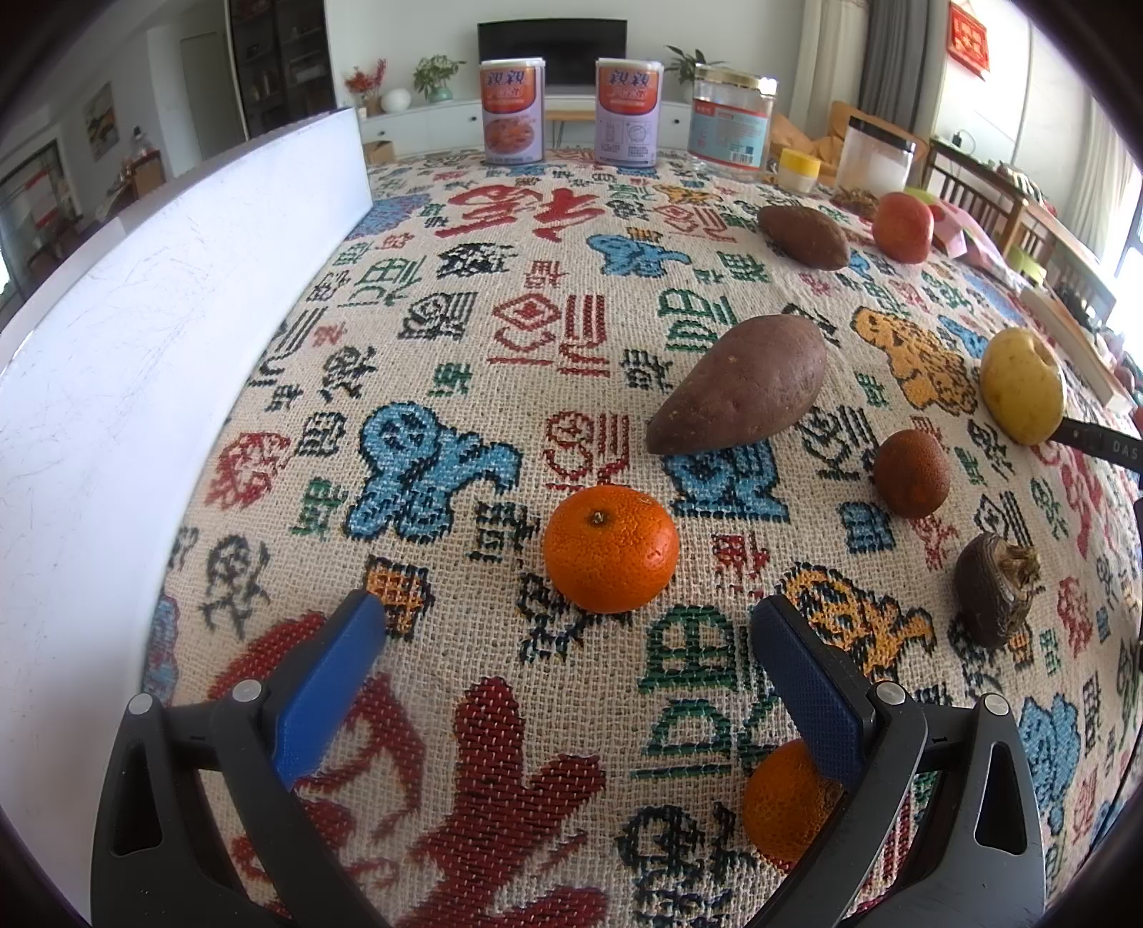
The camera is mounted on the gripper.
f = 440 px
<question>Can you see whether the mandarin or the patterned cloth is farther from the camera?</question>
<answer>the patterned cloth</answer>
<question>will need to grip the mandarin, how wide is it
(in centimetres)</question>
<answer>approx. 3.3 cm</answer>
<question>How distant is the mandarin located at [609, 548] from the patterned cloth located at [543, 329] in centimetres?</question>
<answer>approx. 12.0 cm</answer>
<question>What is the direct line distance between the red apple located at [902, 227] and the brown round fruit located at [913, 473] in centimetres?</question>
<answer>approx. 29.9 cm</answer>
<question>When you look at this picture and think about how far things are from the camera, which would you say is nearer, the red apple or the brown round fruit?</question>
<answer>the brown round fruit</answer>
